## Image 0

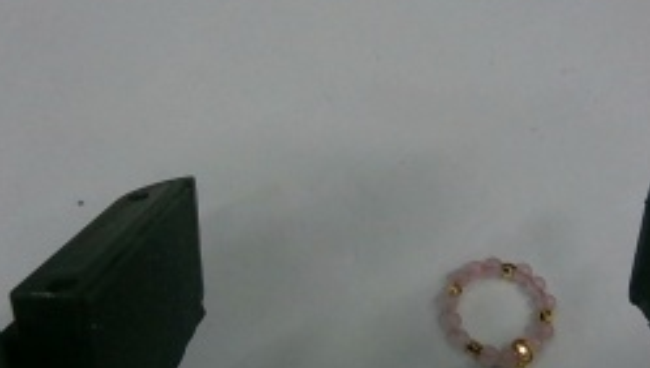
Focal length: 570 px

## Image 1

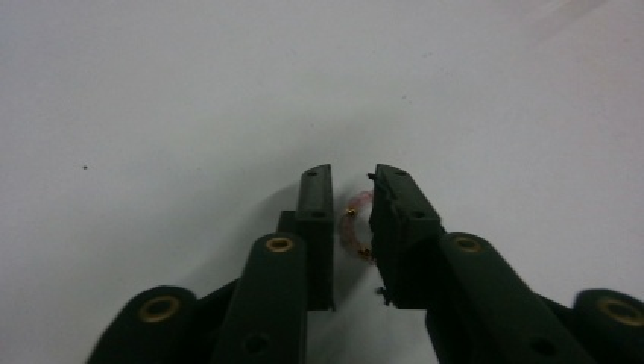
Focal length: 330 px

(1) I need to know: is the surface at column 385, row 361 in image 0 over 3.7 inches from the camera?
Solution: Yep
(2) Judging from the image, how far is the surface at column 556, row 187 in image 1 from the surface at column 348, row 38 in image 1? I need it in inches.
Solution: Around 4.2 inches
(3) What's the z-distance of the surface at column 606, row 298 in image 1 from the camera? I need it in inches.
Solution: Around 2.4 inches
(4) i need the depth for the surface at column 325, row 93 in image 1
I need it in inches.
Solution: Around 5.4 inches
